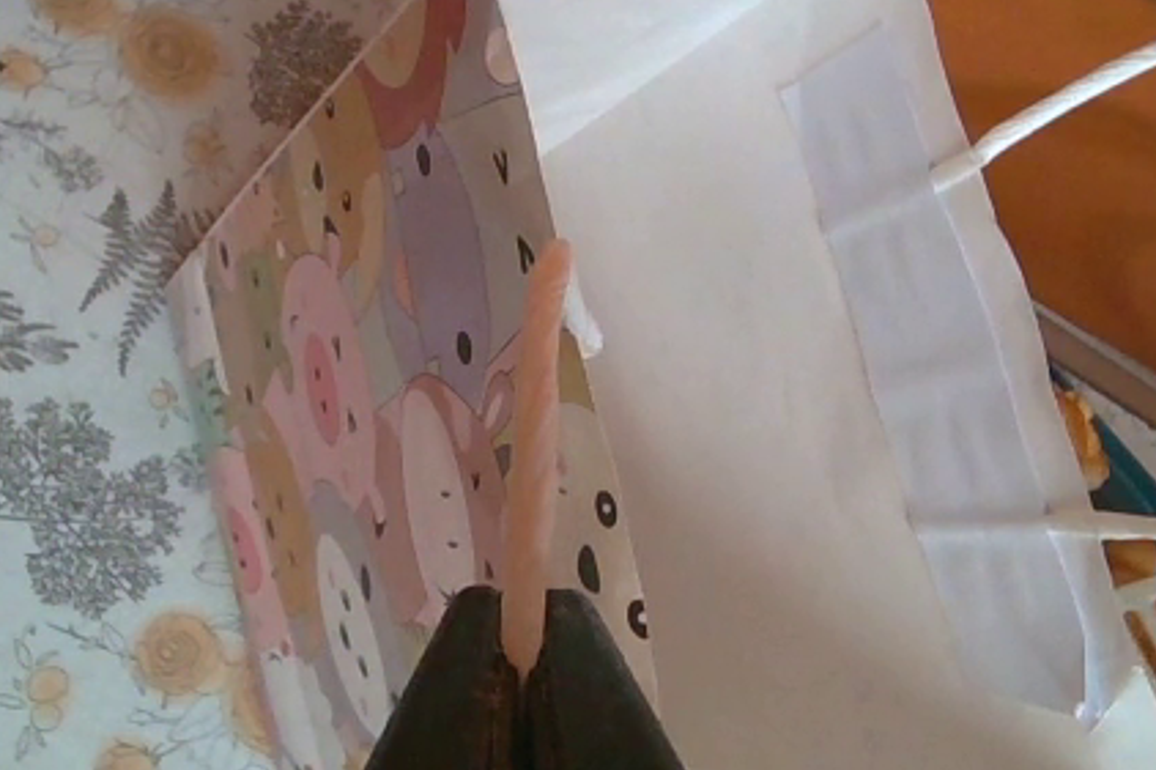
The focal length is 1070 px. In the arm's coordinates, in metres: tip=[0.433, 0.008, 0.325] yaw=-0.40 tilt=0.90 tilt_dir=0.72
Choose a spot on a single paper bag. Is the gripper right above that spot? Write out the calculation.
Single paper bag: at (771, 437)
Spot straight below the gripper: (67, 630)
Gap right in the picture ≈ 0.137 m
Gap up in the picture ≈ 0.046 m
Picture right, in the arm's axes = (cos(yaw), sin(yaw)) = (cos(-0.40), sin(-0.40)) = (0.921, -0.389)
Picture up, in the arm's axes = (-sin(yaw), cos(yaw)) = (0.389, 0.921)
Move = gap right × picture right + gap up × picture up = 0.137 × (0.921, -0.389) + 0.046 × (0.389, 0.921) = (0.144, -0.011) m
Target = tip + move = (0.433, 0.008) + (0.144, -0.011) = (0.577, -0.003) m
Length of the move = √(0.144² + (-0.011)²) = 0.144 m
Lined up (within 0.02 m)? 0.144 ≥ 0.02, so no
